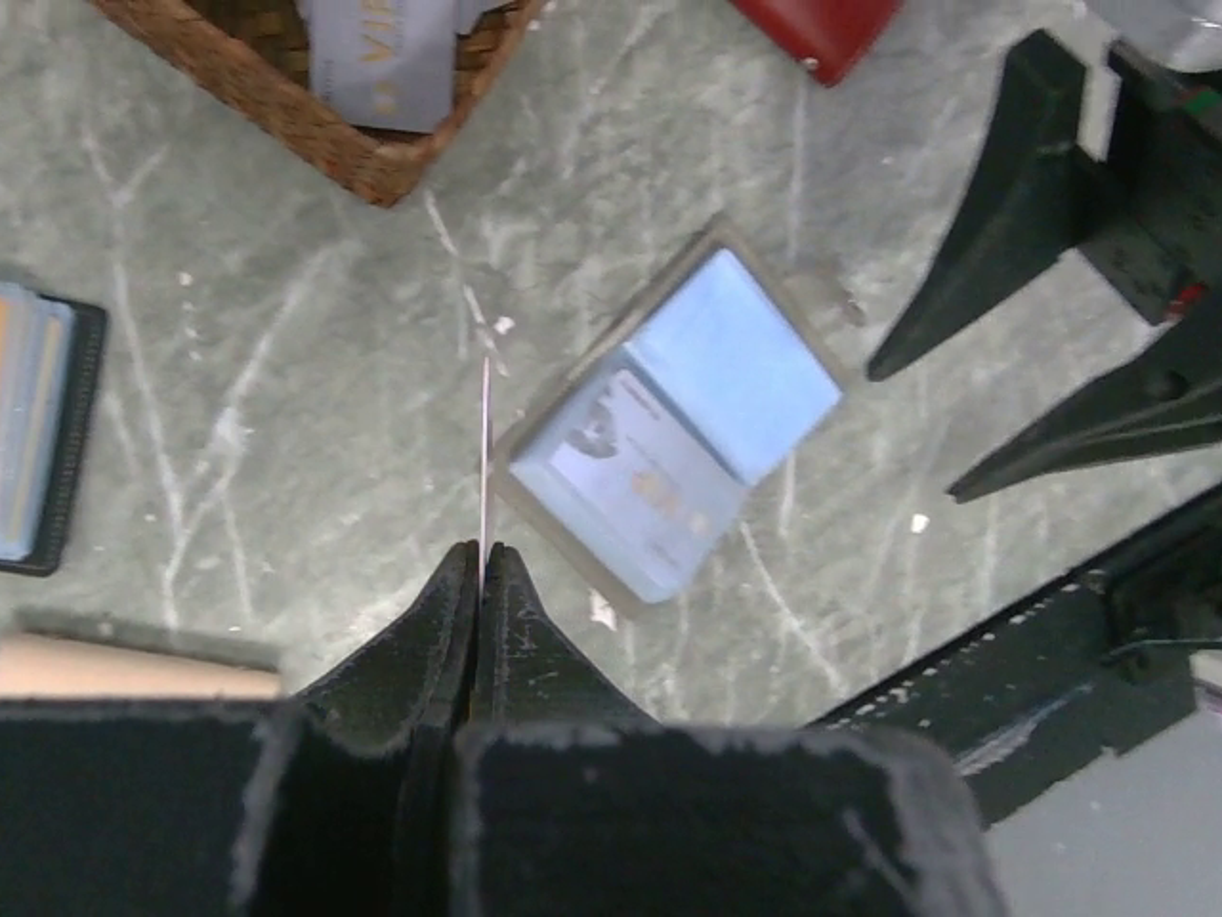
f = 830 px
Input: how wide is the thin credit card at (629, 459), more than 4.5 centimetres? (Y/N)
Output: Y
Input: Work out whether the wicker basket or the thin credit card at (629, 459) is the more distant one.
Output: The thin credit card
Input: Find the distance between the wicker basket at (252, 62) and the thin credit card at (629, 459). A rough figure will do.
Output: 21 centimetres
